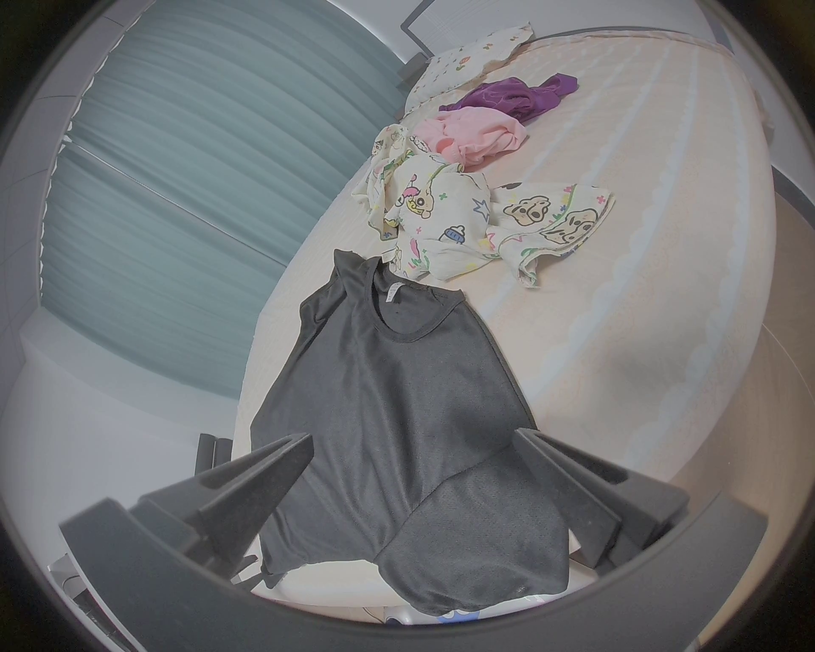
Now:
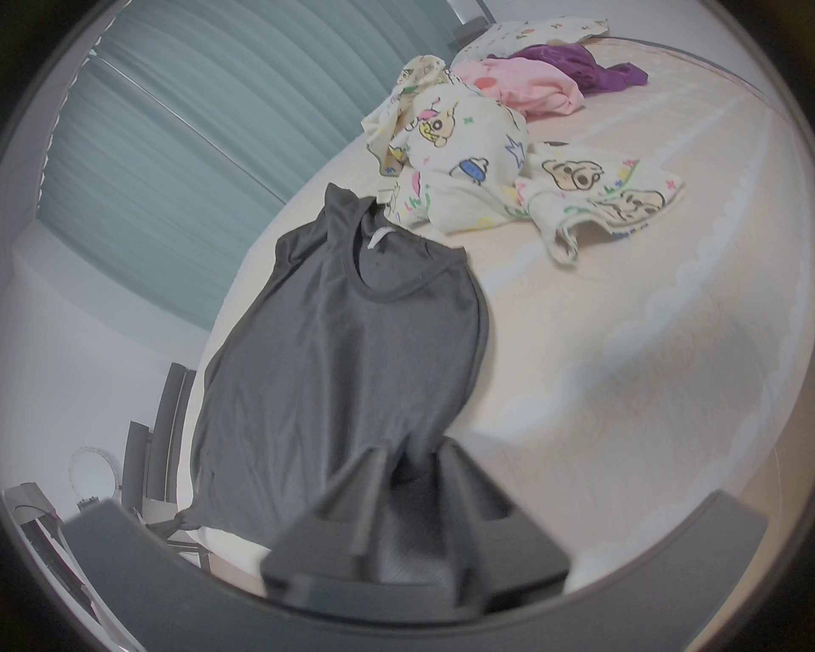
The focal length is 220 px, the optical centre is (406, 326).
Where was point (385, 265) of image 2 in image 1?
[404, 313]
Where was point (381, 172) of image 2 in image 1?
[381, 238]
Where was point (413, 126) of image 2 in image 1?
[401, 202]
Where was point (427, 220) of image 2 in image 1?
[428, 272]
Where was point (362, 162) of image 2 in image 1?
[353, 221]
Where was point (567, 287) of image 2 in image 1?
[536, 302]
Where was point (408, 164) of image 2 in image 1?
[402, 230]
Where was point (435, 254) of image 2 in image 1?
[441, 298]
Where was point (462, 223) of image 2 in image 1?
[455, 271]
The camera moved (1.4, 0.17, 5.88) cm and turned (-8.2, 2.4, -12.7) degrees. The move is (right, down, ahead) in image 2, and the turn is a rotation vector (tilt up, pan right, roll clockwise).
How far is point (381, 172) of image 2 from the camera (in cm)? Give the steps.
In image 1: (381, 238)
Lens distortion: too large to triangulate
Estimated depth ≈ 20.7 cm
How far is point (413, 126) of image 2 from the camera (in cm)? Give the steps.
In image 1: (401, 202)
Lens distortion: too large to triangulate
Estimated depth ≈ 15.2 cm
